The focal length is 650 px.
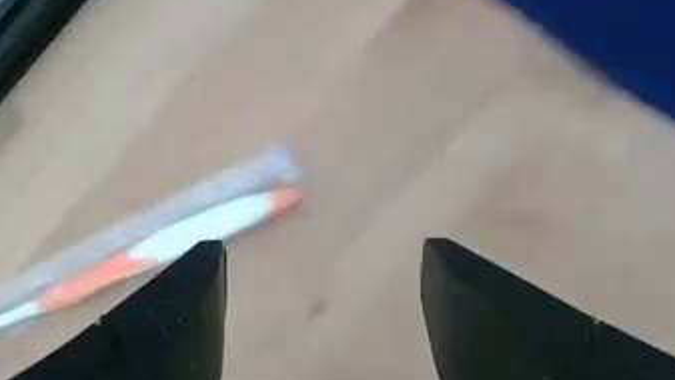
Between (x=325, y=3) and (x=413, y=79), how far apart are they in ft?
0.151

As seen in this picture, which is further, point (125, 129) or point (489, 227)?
point (125, 129)

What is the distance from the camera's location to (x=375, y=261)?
9.24 inches

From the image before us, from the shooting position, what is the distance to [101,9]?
0.879 feet

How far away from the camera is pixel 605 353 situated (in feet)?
0.237

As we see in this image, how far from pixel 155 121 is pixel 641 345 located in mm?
216

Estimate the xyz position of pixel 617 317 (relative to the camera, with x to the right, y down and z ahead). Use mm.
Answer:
(87, 39, 218)

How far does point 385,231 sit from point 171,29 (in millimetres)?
120

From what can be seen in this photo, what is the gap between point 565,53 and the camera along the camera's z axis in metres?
0.227

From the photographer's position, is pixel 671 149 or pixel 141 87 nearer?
pixel 671 149

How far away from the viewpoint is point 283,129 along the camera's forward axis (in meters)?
0.246

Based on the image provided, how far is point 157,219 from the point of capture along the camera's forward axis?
25.3 cm

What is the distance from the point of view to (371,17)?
24.3 cm

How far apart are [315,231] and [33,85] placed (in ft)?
0.472

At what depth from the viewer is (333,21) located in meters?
0.246

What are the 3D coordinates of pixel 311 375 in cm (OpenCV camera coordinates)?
(-1.0, 6.6, 23.5)

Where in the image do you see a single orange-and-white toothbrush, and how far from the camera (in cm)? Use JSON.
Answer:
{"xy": [107, 263], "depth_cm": 25.6}
